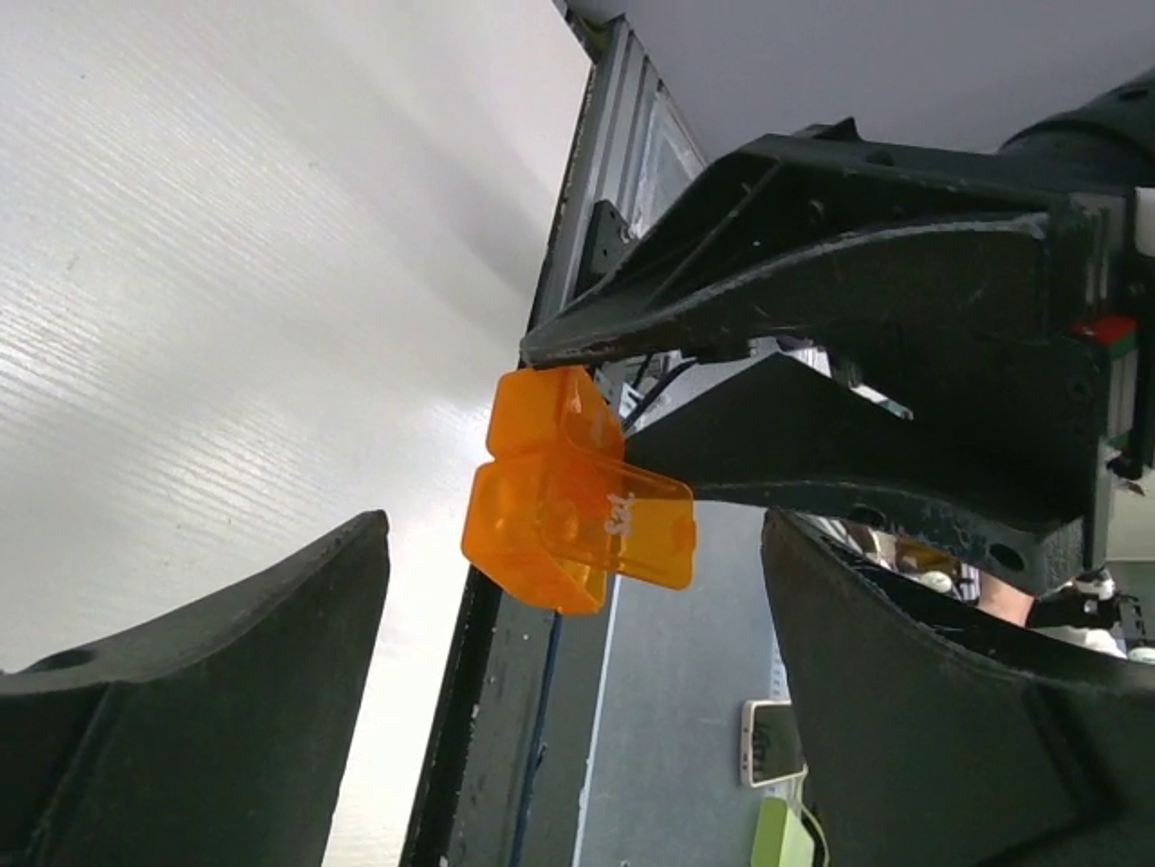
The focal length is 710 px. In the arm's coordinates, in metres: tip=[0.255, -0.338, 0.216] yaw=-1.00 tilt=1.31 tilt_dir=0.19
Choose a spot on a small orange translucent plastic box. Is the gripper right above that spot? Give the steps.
Small orange translucent plastic box: pixel (563, 519)
Going straight down, the gripper lands at: (513, 528)
Offset right in the image ~ 0.012 m
Offset up in the image ~ 0.003 m
Image right, in the arm's axes = (cos(yaw), sin(yaw)) = (cos(-1.00), sin(-1.00)) = (0.540, -0.841)
Image up, in the arm's axes = (-sin(yaw), cos(yaw)) = (0.841, 0.540)
Move = offset right * image right + offset up * image up = 0.012 * (0.540, -0.841) + 0.003 * (0.841, 0.540) = (0.009, -0.008) m
Target = tip + move = (0.255, -0.338) + (0.009, -0.008) = (0.264, -0.346) m
Length of the move = sqrt(0.009**2 + (-0.008)**2) = 0.012 m
Lined up (within 0.02 m)? 0.012 < 0.02, so yes
